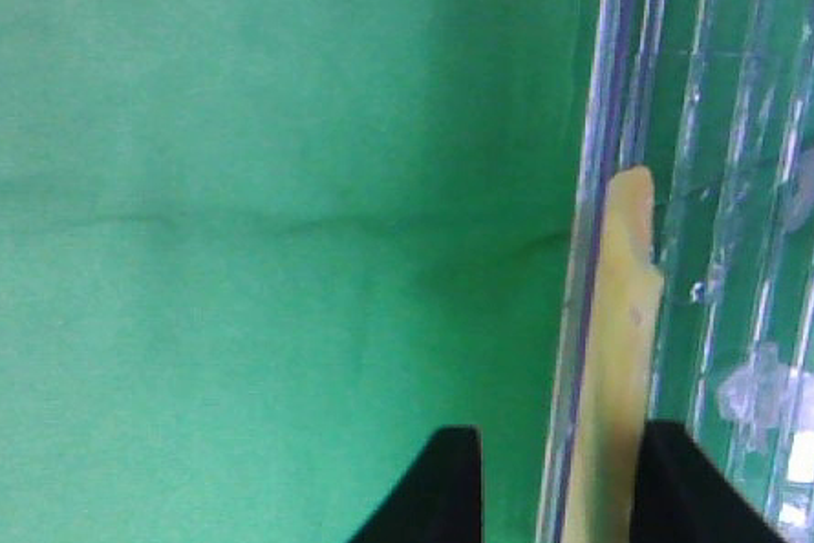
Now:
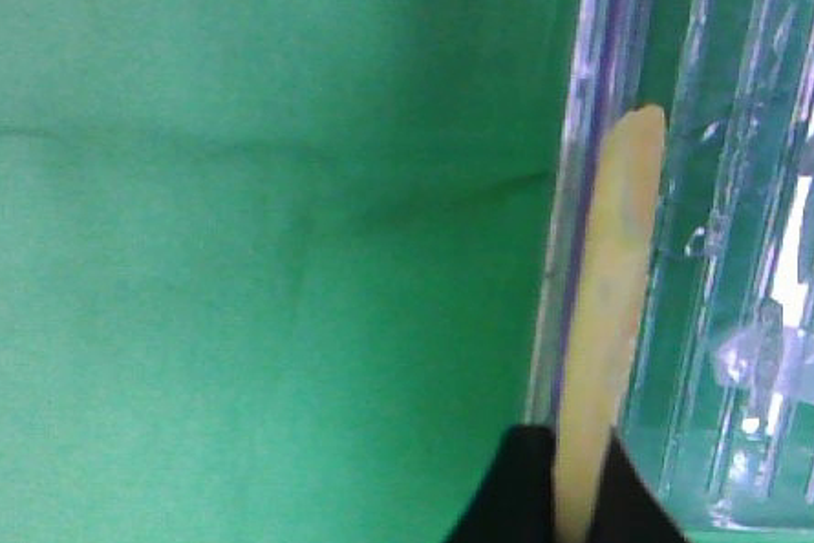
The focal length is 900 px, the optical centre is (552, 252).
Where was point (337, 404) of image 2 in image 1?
[392, 441]
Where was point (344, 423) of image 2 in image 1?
[399, 458]
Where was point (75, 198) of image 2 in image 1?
[177, 268]
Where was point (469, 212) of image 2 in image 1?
[503, 271]
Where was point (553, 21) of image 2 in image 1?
[570, 108]
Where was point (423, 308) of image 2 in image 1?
[465, 354]
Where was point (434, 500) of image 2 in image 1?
hidden
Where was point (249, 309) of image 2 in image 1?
[318, 359]
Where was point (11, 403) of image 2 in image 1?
[118, 444]
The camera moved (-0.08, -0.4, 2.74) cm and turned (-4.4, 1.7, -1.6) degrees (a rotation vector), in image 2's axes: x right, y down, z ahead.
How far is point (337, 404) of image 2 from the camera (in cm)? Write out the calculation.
Match in image 1: (392, 441)
Lens distortion: small
With the camera's turn undone = (392, 441) rotated by (4.4, -1.7, 1.6) degrees = (362, 366)
Shift in y = 366 − 404 = -38 px
Pixels from centre = 366 − 252 = 114 px
Depth = (focal length × move down − pixels from centre × move ahead) / shift = (900 × (-0.4) − 114 × 2.74) / (-38) = (-360 − 312.36) / (-38) = -672.36 / (-38) = 17.7 cm
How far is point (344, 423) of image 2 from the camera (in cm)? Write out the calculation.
Match in image 1: (399, 458)
Lens distortion: small
With the camera's turn undone = (399, 458) rotated by (4.4, -1.7, 1.6) degrees = (369, 383)
Shift in y = 383 − 423 = -40 px
Pixels from centre = 383 − 252 = 131 px
Depth = (focal length × move down − pixels from centre × move ahead) / shift = (900 × (-0.4) − 131 × 2.74) / (-40) = (-360 − 358.94) / (-40) = -718.94 / (-40) = 18.0 cm
